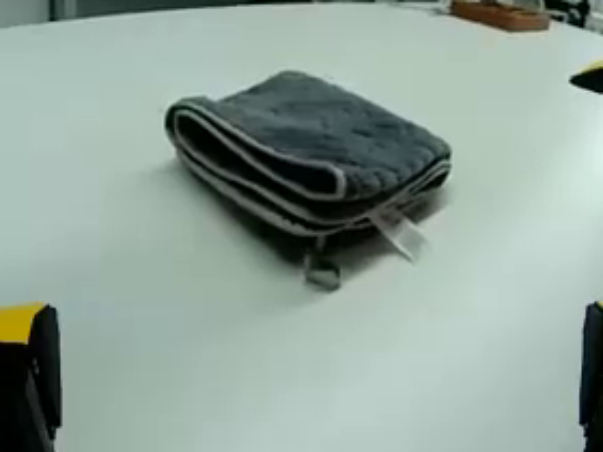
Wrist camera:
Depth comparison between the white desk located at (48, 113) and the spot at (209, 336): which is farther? white desk located at (48, 113)
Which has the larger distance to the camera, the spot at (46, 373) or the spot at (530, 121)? spot at (530, 121)
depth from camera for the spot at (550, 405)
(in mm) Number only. 211
